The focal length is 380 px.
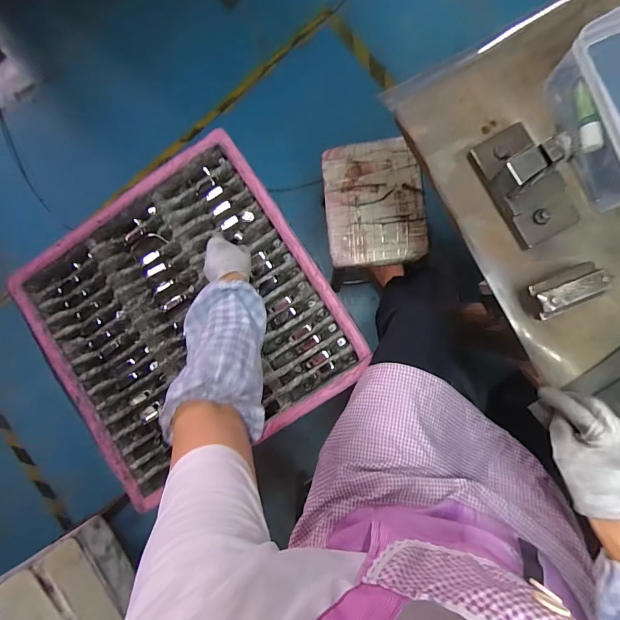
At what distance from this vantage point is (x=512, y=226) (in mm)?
450

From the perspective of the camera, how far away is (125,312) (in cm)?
77.7

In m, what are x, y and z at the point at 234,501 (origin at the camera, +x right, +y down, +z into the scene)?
(-0.060, 0.150, 0.290)

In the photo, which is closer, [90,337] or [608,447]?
[608,447]

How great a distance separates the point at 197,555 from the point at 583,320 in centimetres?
47.1

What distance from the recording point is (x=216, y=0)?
64.65 inches

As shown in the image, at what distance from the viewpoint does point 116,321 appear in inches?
30.70

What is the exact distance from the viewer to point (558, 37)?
0.47 meters

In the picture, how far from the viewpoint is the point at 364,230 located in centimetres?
87.7

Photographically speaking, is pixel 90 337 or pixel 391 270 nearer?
pixel 90 337

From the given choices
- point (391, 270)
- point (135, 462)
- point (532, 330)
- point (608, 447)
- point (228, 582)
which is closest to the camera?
point (228, 582)

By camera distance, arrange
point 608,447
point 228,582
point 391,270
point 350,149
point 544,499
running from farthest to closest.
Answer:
point 391,270
point 350,149
point 544,499
point 608,447
point 228,582

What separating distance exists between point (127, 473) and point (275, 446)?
550 mm

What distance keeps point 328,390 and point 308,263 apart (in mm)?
241

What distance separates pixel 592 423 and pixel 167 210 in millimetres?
753

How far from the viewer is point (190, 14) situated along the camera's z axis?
1.65 metres

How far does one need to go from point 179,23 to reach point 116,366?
163.9 centimetres

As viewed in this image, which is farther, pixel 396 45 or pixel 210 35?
pixel 210 35

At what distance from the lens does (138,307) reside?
762 millimetres

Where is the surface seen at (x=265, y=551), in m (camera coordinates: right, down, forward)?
(-0.029, 0.158, 0.242)

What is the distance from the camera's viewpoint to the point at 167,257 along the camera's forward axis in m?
0.79

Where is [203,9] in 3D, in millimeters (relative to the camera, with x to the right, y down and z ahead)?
(-469, -1305, 1660)

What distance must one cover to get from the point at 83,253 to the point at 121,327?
17.3cm
